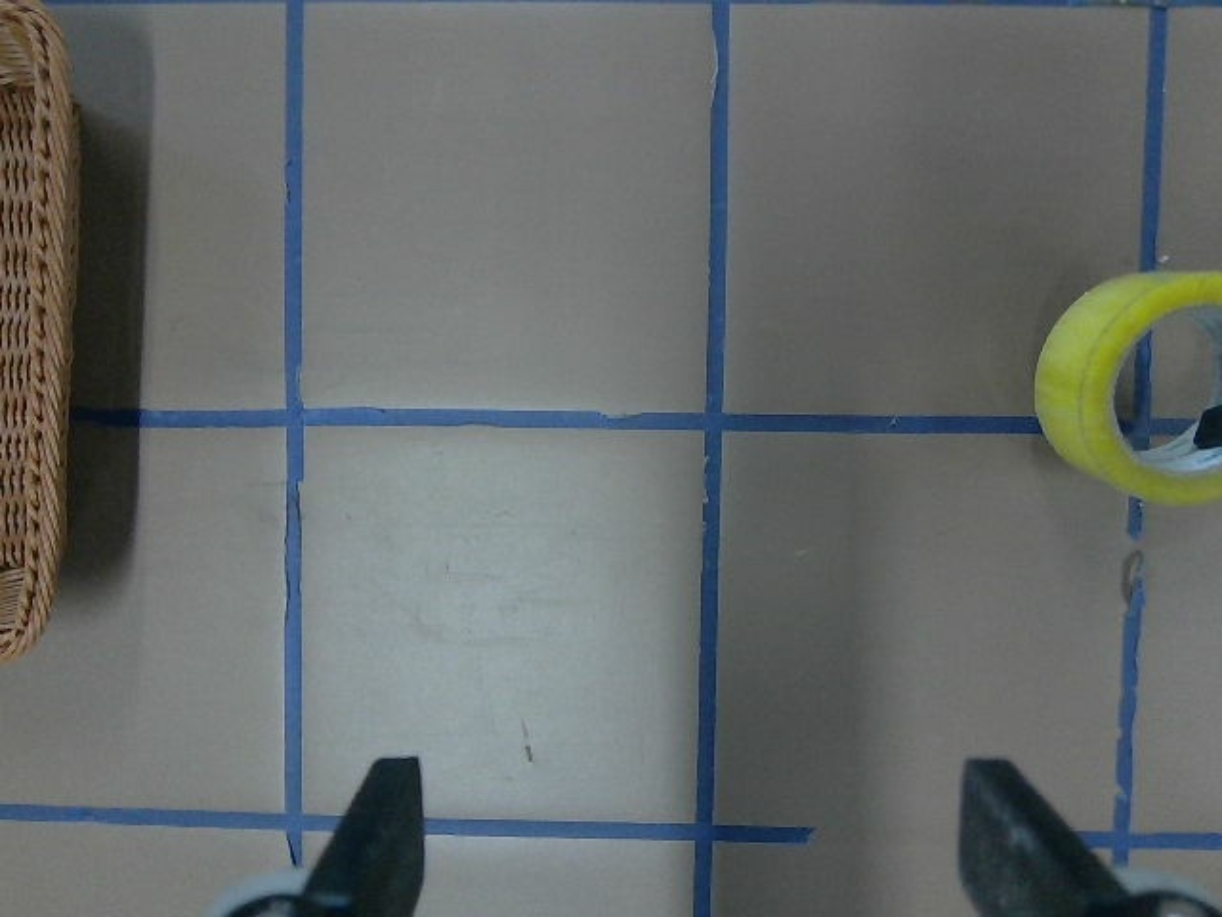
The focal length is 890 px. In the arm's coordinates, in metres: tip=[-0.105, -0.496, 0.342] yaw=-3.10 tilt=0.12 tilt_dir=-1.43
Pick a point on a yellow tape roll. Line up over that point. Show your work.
Yellow tape roll: pixel (1089, 344)
Spot straight below the gripper: (651, 564)
Offset right in the picture ≈ 0.225 m
Offset up in the picture ≈ 0.113 m
Picture right, in the arm's axes = (cos(yaw), sin(yaw)) = (cos(-3.10), sin(-3.10)) = (-0.999, -0.042)
Picture up, in the arm's axes = (-sin(yaw), cos(yaw)) = (0.042, -0.999)
Move = offset right × picture right + offset up × picture up = 0.225 × (-0.999, -0.042) + 0.113 × (0.042, -0.999) = (-0.220, -0.122) m
Target = tip + move = (-0.105, -0.496) + (-0.220, -0.122) = (-0.325, -0.618) m
Length of the move = √((-0.220)² + (-0.122)²) = 0.252 m
Lined up to begin with (within 0.02 m)? 0.252 ≥ 0.02, so no
